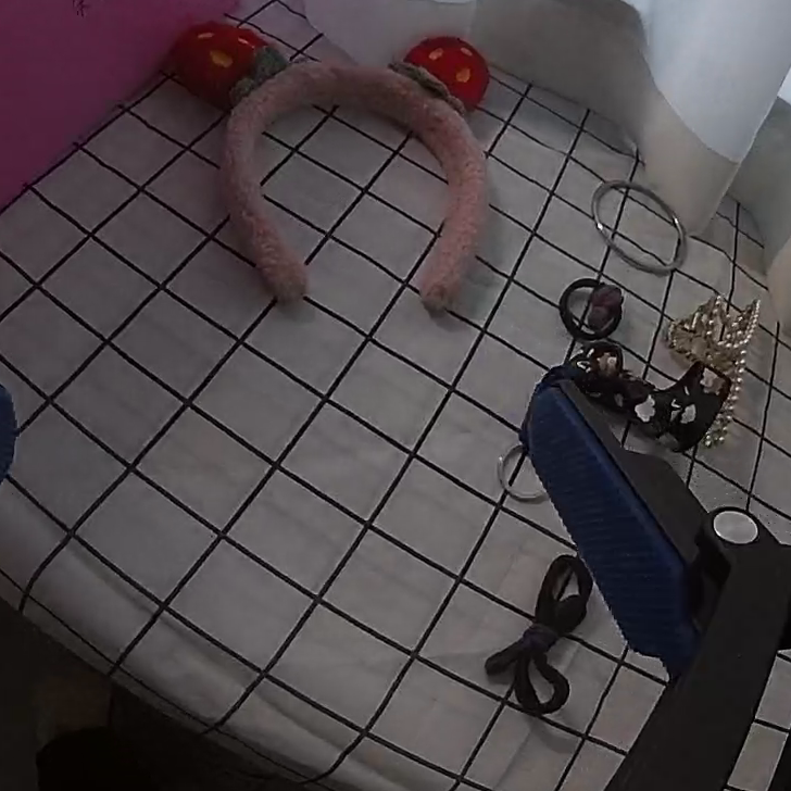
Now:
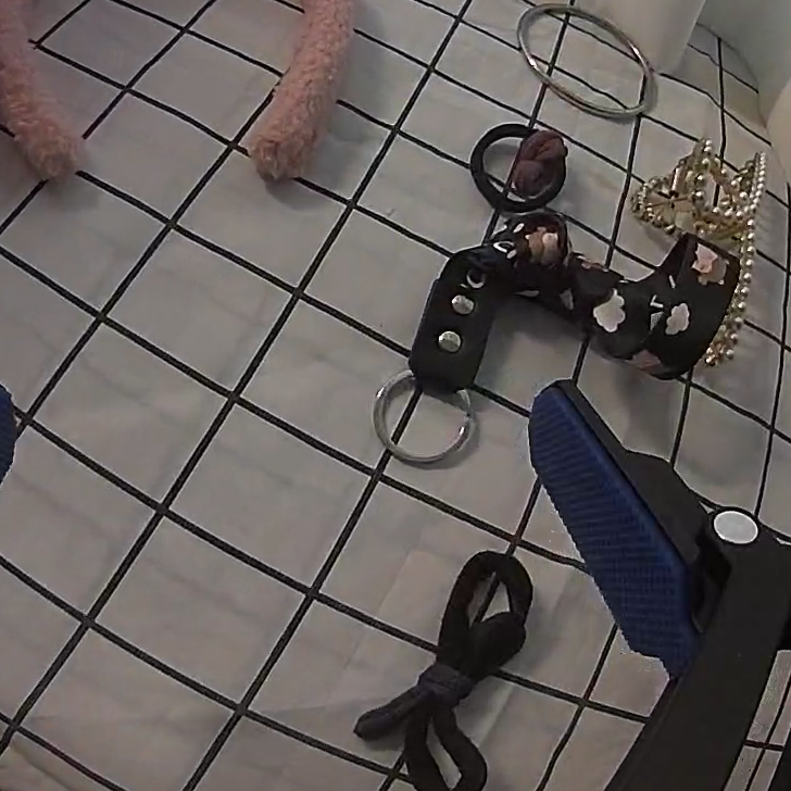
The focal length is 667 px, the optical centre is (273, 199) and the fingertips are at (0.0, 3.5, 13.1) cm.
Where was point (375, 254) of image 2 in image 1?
[499, 365]
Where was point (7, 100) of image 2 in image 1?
[257, 241]
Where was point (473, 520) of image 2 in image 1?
[556, 537]
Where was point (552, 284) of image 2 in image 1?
[610, 389]
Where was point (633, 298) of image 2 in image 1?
[661, 400]
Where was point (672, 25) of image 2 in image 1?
[704, 198]
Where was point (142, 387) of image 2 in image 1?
[353, 446]
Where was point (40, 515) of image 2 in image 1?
[286, 529]
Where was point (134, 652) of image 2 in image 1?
[347, 618]
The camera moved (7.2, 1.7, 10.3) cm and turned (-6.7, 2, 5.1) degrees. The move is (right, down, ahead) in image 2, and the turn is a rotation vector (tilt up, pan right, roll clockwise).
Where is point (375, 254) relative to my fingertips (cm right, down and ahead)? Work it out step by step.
In image 1: (499, 365)
Lens distortion: too large to triangulate
Estimated depth ≈ 21.7 cm
Right of the camera = (x − centre x) × depth ÷ focal length = (375 − 273) × 21.7 ÷ 667 = 3.3 cm
Down from the camera = (y − centre y) × depth ÷ focal length = (254 − 199) × 21.7 ÷ 667 = 1.8 cm
Offset = (right, down, depth) − fingertips = (3.3, 1.8, 21.7) − (0.0, 3.5, 13.1) = (3.3, -1.7, 8.6) cm
Between the fingers? no
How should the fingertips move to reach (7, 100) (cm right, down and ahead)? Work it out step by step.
In image 1: (257, 241)
Lens distortion: too large to triangulate
Estimated depth ≈ 21.1 cm
Right of the camera ≈ -9.0 cm
Down from the camera ≈ -3.3 cm
Offset = (right, down, depth) − fingertips = (-9.0, -3.3, 21.1) − (0.0, 3.5, 13.1) = (-9.0, -6.8, 8.0) cm
Between the fingers? no
